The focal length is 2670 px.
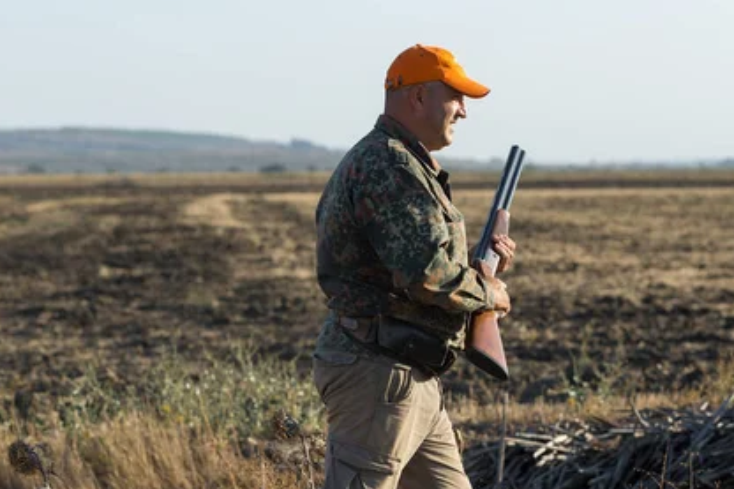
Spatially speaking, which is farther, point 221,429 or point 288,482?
point 221,429

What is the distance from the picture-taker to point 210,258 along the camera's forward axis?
59192 millimetres

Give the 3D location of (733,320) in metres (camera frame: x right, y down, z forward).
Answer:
(4.64, 0.96, 33.66)

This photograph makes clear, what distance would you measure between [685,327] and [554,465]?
767 inches

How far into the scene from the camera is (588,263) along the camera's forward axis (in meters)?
52.9

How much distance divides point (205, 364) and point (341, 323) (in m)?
18.9

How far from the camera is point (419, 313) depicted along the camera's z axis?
8124mm

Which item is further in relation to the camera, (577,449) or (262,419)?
(262,419)

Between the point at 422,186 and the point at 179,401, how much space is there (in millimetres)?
9835

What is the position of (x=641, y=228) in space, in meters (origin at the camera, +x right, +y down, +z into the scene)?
(8.01, -0.46, 77.65)

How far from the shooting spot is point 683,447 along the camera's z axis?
12.8 meters

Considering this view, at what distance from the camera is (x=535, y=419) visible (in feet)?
53.9

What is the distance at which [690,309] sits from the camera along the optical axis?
118 ft

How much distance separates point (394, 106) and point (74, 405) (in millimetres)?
9223

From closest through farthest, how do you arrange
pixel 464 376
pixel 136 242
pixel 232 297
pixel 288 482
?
pixel 288 482 < pixel 464 376 < pixel 232 297 < pixel 136 242

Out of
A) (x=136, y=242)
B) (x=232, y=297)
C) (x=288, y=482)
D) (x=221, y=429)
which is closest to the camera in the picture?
(x=288, y=482)

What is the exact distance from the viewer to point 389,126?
822 centimetres

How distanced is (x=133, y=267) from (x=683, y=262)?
11.3 metres

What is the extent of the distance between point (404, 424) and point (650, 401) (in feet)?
31.4

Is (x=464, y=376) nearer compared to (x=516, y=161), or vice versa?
(x=516, y=161)

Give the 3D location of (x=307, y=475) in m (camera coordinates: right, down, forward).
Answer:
(-0.15, 0.58, 6.74)

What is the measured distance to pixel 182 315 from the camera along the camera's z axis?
38228 mm

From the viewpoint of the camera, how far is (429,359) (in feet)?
26.6
